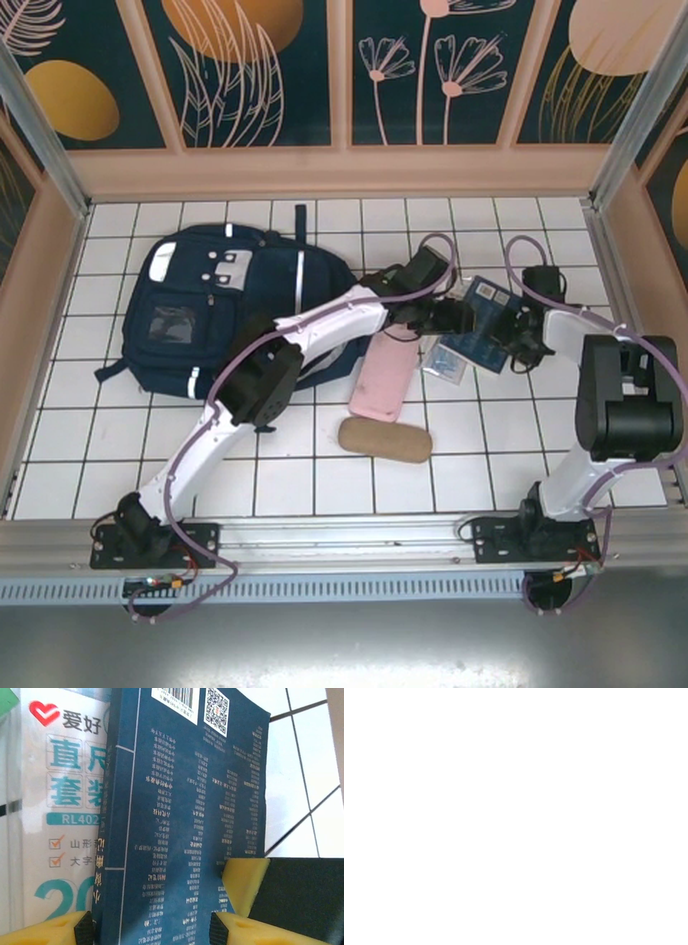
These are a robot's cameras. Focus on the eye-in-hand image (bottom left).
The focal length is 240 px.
For the arm to point straight at the packet at pixel (57, 810), its up/down shift in the gripper's own frame is 0.037 m up.
Aligning the claw with the book at pixel (179, 841) in the gripper's own frame takes 0.015 m to the right and 0.015 m up.
To grasp the packet at pixel (57, 810), the jaws have to slide left.
